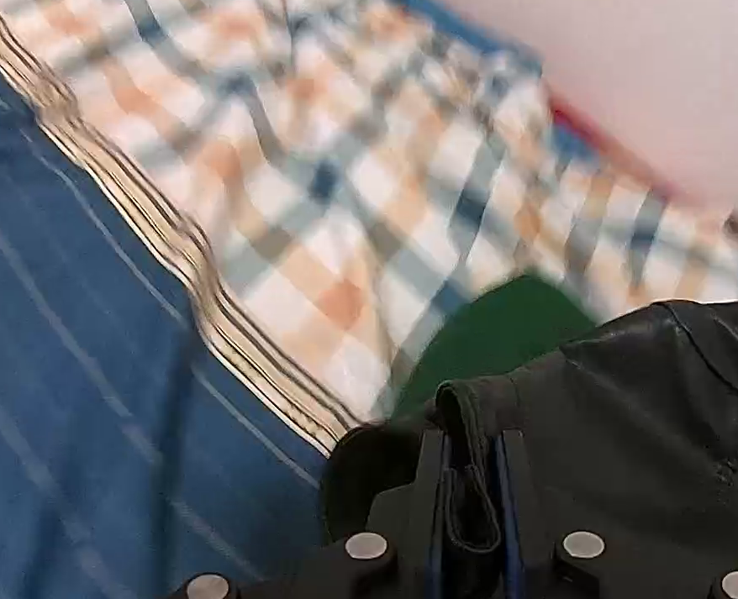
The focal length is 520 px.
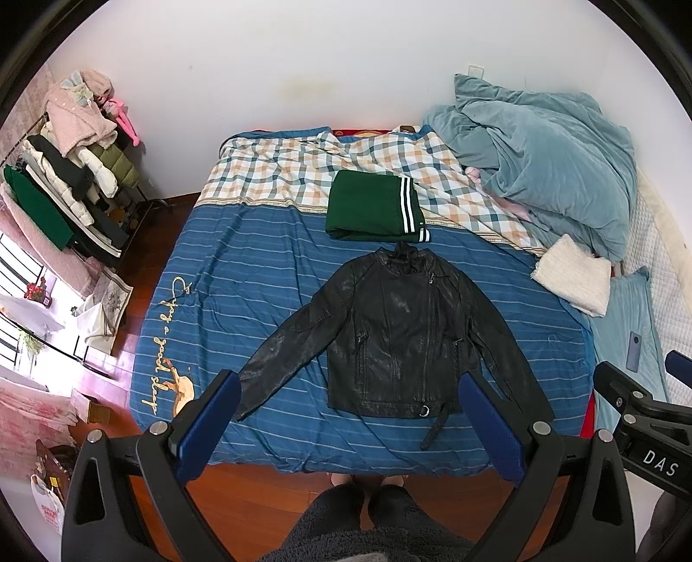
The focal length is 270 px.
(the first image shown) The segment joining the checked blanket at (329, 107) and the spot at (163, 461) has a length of 13 in.
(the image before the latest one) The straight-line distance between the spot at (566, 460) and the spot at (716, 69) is 25 in.
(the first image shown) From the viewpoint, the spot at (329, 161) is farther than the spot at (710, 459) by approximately 11 in.
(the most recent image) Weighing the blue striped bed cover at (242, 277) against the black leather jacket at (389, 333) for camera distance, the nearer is the black leather jacket.
